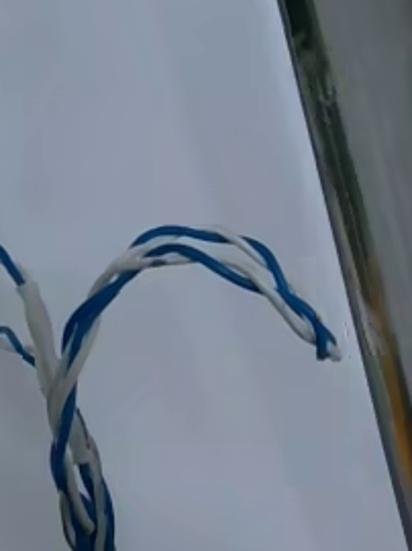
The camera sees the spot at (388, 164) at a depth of 16.0 cm.
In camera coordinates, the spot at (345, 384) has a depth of 17.3 cm.
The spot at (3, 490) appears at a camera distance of 16.6 cm.
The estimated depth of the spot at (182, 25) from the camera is 14.5 cm.
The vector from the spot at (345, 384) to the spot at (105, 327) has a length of 5.2 cm.
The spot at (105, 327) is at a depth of 16.0 cm.
